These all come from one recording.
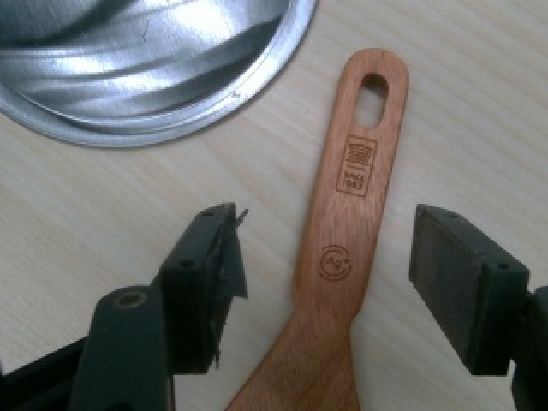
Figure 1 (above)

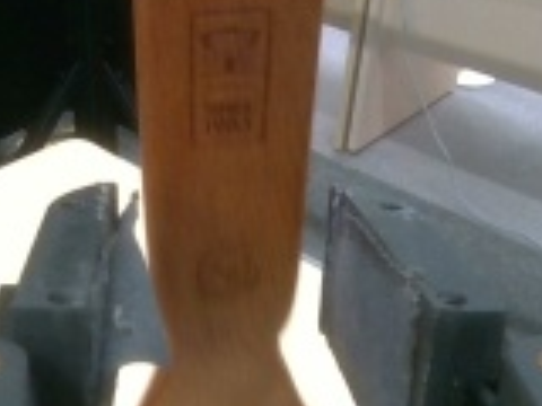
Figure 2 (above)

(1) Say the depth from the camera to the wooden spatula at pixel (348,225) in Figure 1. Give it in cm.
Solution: Roughly 12.7 centimetres.
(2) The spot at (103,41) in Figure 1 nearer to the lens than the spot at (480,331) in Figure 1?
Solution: no
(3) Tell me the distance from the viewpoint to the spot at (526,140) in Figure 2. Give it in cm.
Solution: Depth: 237.5 centimetres.
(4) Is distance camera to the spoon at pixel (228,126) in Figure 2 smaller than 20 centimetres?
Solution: yes
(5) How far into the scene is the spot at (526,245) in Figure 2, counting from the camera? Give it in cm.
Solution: Close to 193.7 centimetres.
